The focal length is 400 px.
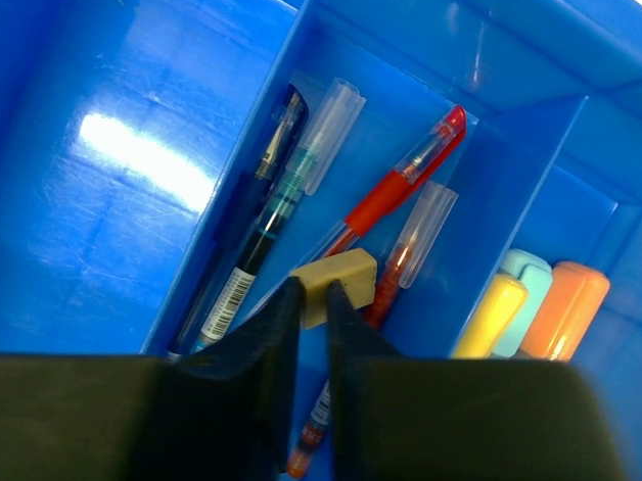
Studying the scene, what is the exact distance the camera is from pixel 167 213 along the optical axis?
6.93 inches

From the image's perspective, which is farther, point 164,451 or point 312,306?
point 312,306

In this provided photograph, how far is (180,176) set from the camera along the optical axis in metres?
0.174

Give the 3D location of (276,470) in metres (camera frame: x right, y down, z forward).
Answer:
(-0.010, 0.053, 0.092)

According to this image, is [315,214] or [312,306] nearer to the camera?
[312,306]

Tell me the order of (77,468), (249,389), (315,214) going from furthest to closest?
(315,214) > (249,389) > (77,468)

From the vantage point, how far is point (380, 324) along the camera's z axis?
7.29 inches

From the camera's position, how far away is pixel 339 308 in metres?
0.110

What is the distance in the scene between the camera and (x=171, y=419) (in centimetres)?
4.2

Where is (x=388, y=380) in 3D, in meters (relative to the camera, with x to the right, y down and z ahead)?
(0.005, 0.011, 0.032)

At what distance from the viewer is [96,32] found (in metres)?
0.160

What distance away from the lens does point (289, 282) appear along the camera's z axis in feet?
0.453

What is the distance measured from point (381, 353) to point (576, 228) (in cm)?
16.7

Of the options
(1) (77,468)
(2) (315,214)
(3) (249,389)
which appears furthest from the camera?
(2) (315,214)

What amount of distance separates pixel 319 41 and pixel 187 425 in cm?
16.2

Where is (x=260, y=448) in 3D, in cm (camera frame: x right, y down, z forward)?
(-1.1, 3.7, 7.2)

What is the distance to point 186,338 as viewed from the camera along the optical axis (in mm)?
174

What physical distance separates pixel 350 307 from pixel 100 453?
8.6 cm

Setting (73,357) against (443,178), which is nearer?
(73,357)

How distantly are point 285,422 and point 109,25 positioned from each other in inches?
6.46

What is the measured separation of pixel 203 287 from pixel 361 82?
0.111 m

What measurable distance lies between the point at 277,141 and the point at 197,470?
0.135 m

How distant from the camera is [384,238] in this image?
18.7 cm
